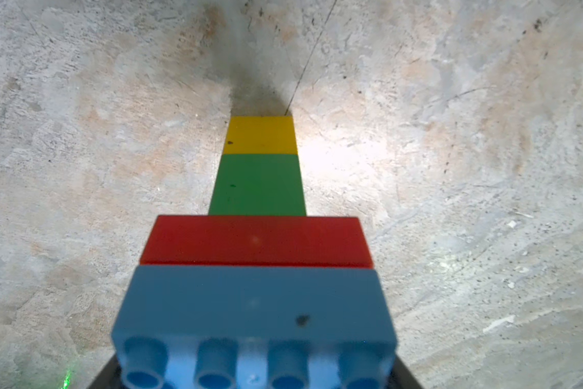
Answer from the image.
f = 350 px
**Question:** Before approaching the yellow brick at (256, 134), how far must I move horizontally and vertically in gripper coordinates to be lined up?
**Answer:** 0.1 cm to the right, 2.8 cm up.

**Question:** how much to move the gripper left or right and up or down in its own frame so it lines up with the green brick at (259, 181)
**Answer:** 0.2 cm to the right, 2.4 cm up.

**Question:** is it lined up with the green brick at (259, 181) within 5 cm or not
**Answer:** Yes.

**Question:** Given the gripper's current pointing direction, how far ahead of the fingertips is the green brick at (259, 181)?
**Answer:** Approx. 5.2 cm.

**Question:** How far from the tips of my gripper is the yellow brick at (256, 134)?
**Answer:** Approx. 9.0 cm.

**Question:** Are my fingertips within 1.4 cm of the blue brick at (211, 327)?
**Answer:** No.

